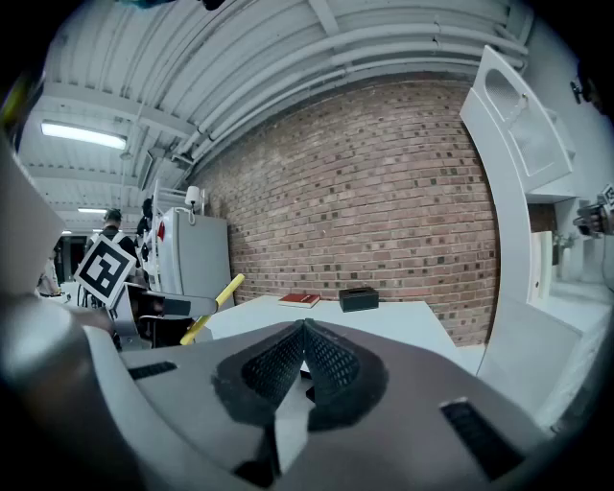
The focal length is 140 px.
Quick check: how far is the knife seen at column 227, row 290 from the point at column 279, row 246? (Unit: meters) Round it. Just the number. 0.92
Can you tell how much farther the camera is from the point at column 279, row 246 than from the knife seen at column 227, row 290? (Unit: meters) Round it. Just the number. 0.91
What is the distance between the camera and the point at column 297, row 151? (Unit: meters) Round it. Just the number. 1.05
